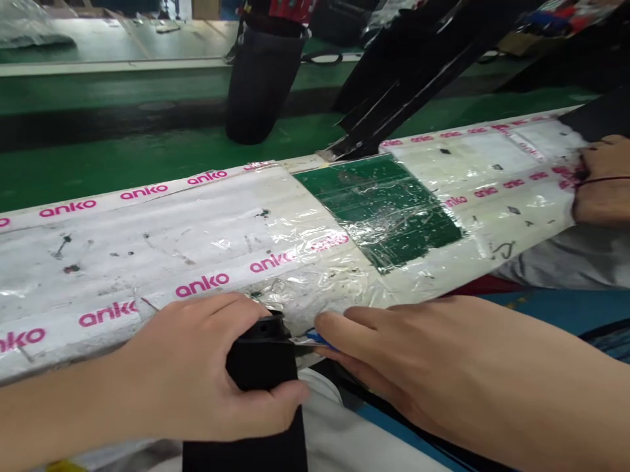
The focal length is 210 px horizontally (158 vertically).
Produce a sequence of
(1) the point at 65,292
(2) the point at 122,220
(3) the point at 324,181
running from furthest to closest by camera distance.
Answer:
(3) the point at 324,181, (2) the point at 122,220, (1) the point at 65,292

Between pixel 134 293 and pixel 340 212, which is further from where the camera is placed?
pixel 340 212

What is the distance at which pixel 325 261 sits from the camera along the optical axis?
0.309 meters

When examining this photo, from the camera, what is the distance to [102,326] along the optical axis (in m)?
0.143

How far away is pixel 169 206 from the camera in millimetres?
219

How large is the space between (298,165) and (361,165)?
4.91 inches

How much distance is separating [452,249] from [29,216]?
23.62 inches

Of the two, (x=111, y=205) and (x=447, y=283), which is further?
(x=447, y=283)

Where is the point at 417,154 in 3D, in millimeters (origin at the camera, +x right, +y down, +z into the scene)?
(184, -216, 525)

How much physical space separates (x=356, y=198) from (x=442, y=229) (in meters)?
0.155

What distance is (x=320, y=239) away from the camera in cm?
31.9

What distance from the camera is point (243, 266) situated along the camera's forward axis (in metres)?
0.245

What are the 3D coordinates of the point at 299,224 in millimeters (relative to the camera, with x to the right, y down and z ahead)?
(-22, -22, 313)

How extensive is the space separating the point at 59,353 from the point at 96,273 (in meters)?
0.101

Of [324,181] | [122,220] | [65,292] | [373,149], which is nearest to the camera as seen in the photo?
[65,292]

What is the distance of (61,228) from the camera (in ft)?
0.471

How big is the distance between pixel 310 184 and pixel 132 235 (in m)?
0.293

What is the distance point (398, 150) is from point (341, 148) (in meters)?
0.151

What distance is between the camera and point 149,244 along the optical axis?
0.622ft

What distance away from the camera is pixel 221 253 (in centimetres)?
23.4

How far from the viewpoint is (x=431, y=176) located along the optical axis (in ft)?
1.653

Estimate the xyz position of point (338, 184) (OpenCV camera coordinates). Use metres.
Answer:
(0.034, -0.114, 0.392)

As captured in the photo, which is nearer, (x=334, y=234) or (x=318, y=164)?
(x=334, y=234)
